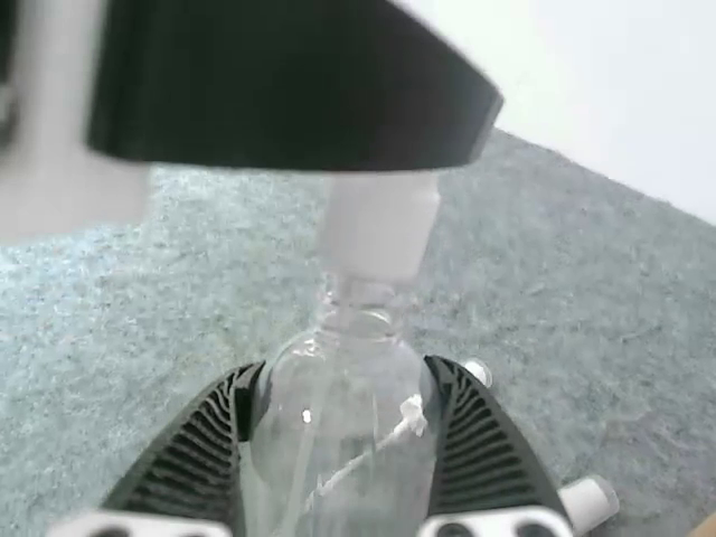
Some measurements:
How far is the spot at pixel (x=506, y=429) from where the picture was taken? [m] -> 0.096m
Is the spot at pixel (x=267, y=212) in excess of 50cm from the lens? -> no
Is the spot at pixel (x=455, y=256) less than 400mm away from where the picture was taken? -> yes
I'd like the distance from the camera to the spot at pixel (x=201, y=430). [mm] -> 97mm
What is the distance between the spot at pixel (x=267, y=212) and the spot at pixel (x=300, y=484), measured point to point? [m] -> 0.244m
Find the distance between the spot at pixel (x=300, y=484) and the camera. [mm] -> 115mm
